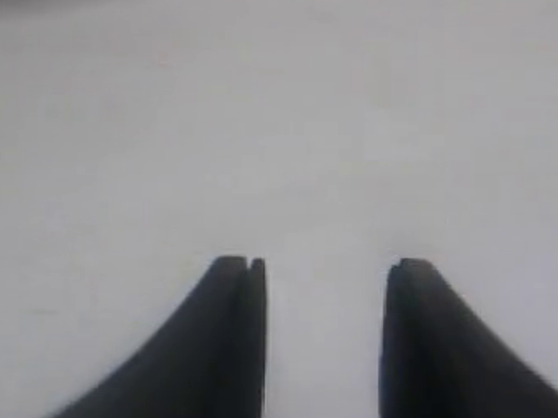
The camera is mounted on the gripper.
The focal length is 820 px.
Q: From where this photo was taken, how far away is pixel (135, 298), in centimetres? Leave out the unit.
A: 22.7
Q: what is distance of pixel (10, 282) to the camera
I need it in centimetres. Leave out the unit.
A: 22.6
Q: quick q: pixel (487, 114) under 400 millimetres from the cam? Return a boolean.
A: true
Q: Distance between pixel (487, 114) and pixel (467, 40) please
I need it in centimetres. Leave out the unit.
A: 2.7
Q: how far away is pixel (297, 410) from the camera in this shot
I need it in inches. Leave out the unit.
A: 8.7
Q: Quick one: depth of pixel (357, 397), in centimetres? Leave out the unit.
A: 22.2
